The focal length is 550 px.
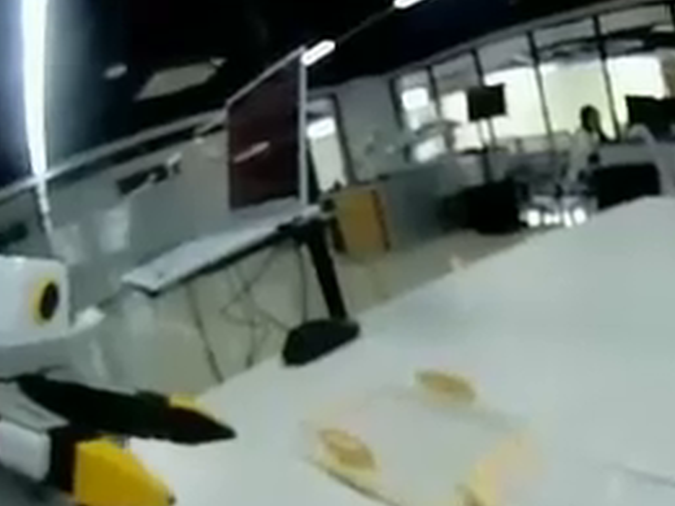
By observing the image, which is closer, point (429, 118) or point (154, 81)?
point (154, 81)

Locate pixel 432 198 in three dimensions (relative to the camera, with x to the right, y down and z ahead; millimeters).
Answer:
(851, -516, 5064)

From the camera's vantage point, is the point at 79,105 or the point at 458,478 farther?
the point at 79,105

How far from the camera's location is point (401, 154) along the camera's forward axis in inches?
217.18

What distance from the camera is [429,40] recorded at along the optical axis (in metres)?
5.37

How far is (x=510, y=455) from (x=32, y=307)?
0.31 meters

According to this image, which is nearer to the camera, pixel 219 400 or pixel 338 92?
pixel 219 400

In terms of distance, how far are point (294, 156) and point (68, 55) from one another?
166.74 inches

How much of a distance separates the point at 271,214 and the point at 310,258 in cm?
19.8

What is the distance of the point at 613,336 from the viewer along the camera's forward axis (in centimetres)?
45.8

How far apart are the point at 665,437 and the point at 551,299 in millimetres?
331

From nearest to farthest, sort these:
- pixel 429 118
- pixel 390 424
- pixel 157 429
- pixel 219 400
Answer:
pixel 157 429, pixel 390 424, pixel 219 400, pixel 429 118

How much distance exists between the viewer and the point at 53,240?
4.87 meters

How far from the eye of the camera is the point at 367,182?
16.784 feet

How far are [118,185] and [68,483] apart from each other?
17.397 ft

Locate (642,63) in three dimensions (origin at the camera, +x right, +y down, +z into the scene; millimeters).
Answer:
(2707, -2023, 4535)

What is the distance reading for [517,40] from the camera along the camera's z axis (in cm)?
504.5

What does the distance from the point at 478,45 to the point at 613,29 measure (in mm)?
1328

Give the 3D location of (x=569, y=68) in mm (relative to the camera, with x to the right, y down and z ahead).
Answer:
(2092, -1926, 4871)

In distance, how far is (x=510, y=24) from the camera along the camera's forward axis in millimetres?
5029

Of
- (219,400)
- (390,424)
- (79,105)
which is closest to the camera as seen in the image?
(390,424)

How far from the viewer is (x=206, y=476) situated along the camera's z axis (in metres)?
0.43

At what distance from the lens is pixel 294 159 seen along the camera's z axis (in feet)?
2.66
